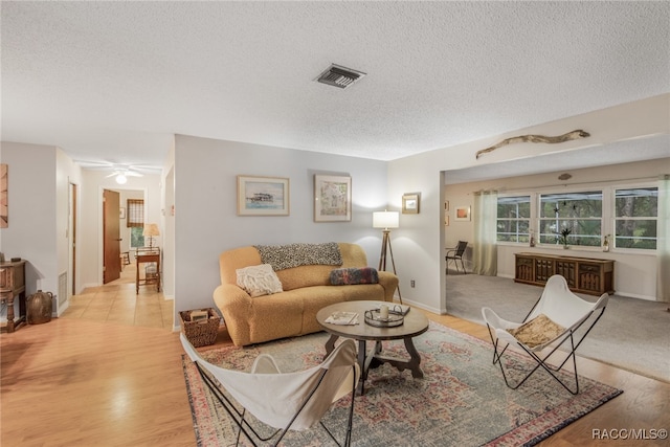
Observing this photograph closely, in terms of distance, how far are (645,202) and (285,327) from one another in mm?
6634

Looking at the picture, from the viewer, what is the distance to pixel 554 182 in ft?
22.6

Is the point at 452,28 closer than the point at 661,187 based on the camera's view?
Yes

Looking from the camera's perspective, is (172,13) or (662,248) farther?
(662,248)

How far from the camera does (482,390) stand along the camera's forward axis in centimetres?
257

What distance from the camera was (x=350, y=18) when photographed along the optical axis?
5.44 ft

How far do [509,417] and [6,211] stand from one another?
6.02 metres

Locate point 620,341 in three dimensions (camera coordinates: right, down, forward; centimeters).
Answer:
(316, 131, 364)

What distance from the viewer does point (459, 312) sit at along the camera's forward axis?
15.7ft

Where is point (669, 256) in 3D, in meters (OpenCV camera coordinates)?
(5.52, 0.55, 5.43)

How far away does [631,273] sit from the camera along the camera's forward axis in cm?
588

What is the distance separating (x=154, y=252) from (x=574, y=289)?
819 cm

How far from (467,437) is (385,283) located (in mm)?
2483

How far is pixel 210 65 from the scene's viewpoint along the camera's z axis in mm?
2146

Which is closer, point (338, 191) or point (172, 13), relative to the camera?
point (172, 13)

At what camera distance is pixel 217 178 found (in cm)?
420

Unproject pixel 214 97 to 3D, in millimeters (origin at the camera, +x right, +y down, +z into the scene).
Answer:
(-1004, -1043, 2732)

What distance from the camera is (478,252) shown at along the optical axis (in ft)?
26.8

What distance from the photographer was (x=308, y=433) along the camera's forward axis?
6.82 ft

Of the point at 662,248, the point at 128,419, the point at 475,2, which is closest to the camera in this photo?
the point at 475,2

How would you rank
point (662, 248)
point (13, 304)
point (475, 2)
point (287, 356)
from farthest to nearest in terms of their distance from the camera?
point (662, 248), point (13, 304), point (287, 356), point (475, 2)

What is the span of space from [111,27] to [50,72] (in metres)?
0.93

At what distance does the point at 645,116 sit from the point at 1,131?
6.49 m
